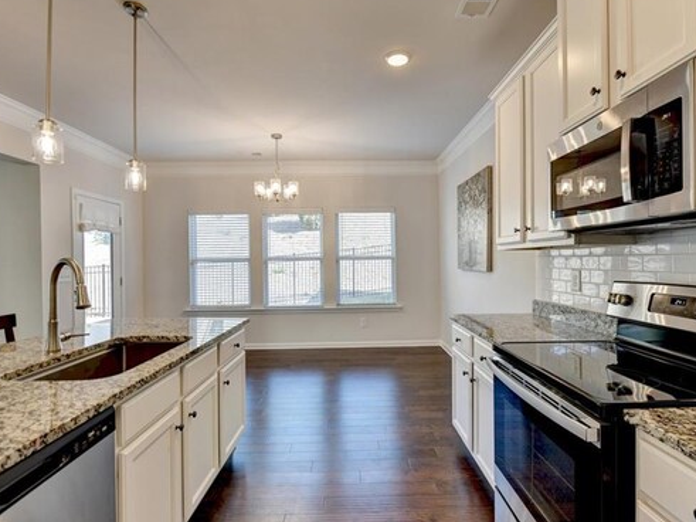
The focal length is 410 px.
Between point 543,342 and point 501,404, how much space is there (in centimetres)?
36

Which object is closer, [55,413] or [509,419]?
[55,413]

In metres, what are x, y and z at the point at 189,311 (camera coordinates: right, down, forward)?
(-2.26, 0.71, 5.80)

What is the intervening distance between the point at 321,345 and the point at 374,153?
2738mm

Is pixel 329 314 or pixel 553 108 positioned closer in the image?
pixel 553 108

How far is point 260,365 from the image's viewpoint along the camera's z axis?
5020 mm

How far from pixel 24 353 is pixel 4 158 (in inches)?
107

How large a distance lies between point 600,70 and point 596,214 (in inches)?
21.3

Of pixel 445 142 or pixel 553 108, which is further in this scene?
pixel 445 142

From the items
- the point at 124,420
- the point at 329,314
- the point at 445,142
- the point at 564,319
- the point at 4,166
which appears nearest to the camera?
the point at 124,420

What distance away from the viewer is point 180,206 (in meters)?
5.78

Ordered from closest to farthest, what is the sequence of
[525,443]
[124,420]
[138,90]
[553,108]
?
[124,420], [525,443], [553,108], [138,90]

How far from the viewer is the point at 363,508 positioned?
2.18 metres

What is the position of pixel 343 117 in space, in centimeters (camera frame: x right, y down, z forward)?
(-4, -137, 391)

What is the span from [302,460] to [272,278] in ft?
11.1

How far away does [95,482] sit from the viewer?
1.22m

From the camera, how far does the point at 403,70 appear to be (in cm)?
294

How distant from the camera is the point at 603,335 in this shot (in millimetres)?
2082

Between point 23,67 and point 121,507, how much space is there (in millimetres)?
3040

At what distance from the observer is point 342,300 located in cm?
583

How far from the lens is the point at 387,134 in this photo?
4.47 m

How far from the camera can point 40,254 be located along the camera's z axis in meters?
3.83

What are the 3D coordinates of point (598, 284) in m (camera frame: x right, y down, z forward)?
(1.33, 0.12, 2.20)
